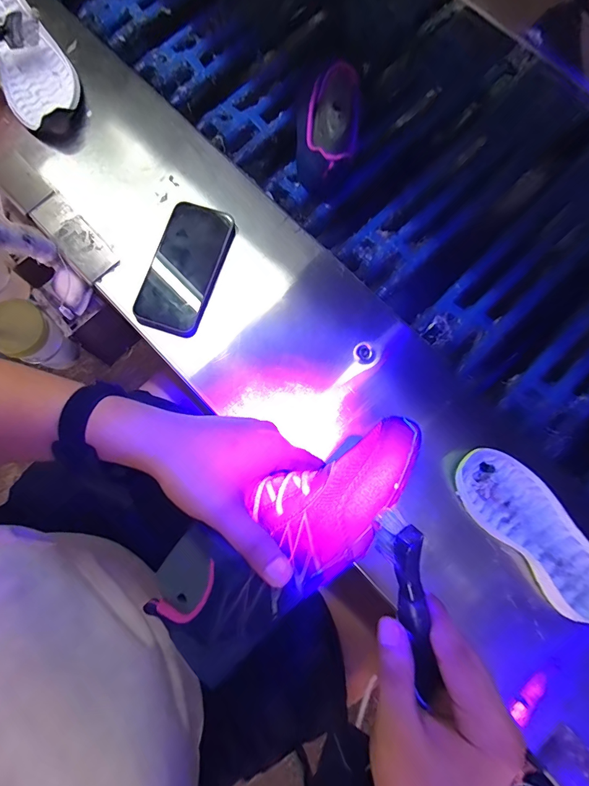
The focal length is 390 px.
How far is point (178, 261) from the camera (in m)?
0.466
